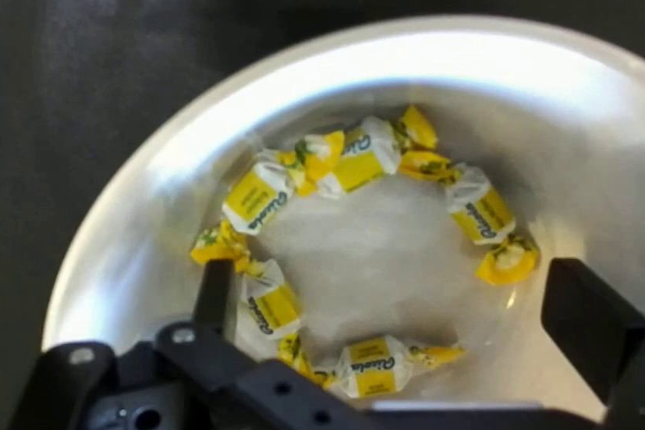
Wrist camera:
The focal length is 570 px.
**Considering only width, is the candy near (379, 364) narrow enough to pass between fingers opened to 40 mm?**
yep

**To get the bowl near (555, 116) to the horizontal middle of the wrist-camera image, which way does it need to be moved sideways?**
left

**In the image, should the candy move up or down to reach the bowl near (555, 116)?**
up

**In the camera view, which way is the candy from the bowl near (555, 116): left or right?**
left

